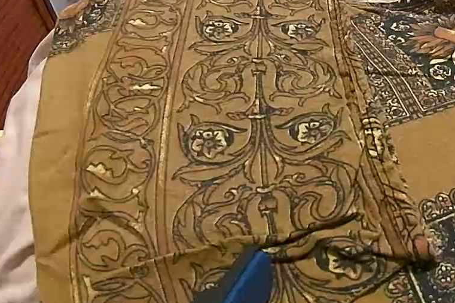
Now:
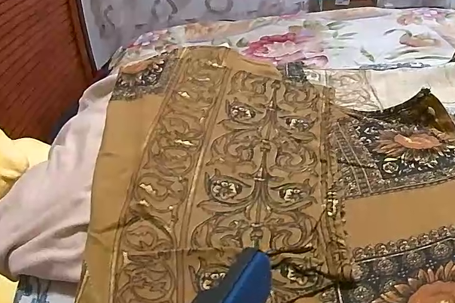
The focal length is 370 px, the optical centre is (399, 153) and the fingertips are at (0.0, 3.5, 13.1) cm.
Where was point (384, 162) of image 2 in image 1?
[430, 65]
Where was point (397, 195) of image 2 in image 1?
out of view
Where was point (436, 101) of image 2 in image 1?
out of view
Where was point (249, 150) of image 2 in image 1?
[236, 77]
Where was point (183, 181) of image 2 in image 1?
[147, 146]
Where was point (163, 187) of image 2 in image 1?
[120, 161]
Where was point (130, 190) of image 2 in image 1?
[76, 178]
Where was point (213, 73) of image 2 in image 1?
out of view
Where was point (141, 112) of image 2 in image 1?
[83, 61]
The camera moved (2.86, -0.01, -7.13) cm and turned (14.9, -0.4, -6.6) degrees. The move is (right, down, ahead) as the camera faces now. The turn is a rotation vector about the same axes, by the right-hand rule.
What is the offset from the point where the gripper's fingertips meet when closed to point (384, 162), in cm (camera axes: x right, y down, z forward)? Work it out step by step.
Match in image 1: (430, 65)
Lens distortion: small
Without the rotation = (430, 65) rotated by (-14.9, 0.4, 6.6) degrees = (436, 167)
Parallax in x = 436 - 384 = 52 px
Pixels from centre = 436 - 399 = 37 px
Depth = (focal length · move right - pixels from centre · move ahead) / parallax = (370 · 2.86 - 37 · (-7.13)) / 52 = (1058.2 - (-263.81)) / 52 = 1322.01 / 52 = 25.4 cm
Right of the camera = (x - centre x) · depth / focal length = (384 - 399) · 25.4 / 370 = -1.0 cm
Down from the camera = (y - centre y) · depth / focal length = (162 - 153) · 25.4 / 370 = 0.6 cm
From the fingertips = (right, down, depth) - fingertips = (-1.0, 0.6, 25.4) - (0.0, 3.5, 13.1) = (-1.0, -2.9, 12.3) cm
Between the fingers? no
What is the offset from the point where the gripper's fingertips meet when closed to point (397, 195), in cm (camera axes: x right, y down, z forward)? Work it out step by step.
Match in image 1: out of view, so can't triangulate
Depth ≈ 22.8 cm
Right of the camera = (x - centre x) · depth / focal length = (397 - 399) · 22.8 / 370 = -0.1 cm
Down from the camera = (y - centre y) · depth / focal length = (195 - 153) · 22.8 / 370 = 2.6 cm
From the fingertips = (right, down, depth) - fingertips = (-0.1, 2.6, 22.8) - (0.0, 3.5, 13.1) = (-0.1, -0.9, 9.7) cm
Between the fingers? no
